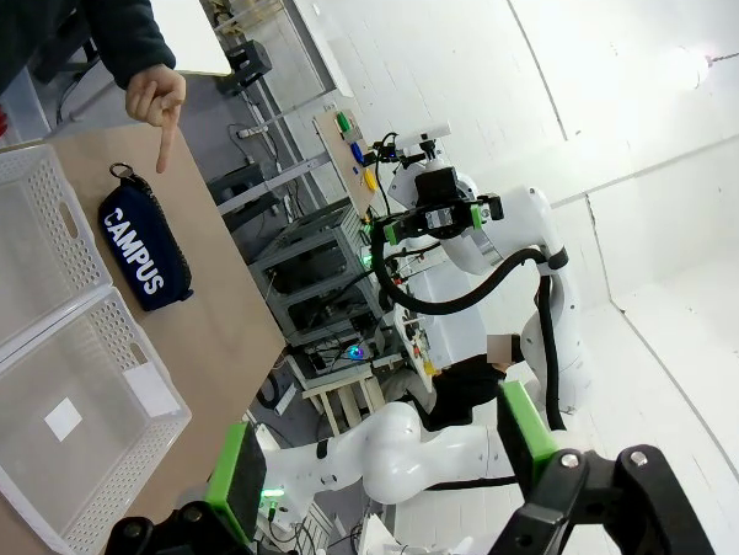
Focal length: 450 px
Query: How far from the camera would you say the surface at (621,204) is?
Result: 3.96 m
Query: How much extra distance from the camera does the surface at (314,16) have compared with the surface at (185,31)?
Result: 1.96 m
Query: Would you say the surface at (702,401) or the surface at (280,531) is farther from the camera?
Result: The surface at (702,401)
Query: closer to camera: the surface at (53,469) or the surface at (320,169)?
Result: The surface at (53,469)
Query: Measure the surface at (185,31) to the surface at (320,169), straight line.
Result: 3.05 m
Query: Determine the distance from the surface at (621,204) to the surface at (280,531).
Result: 4.31 m
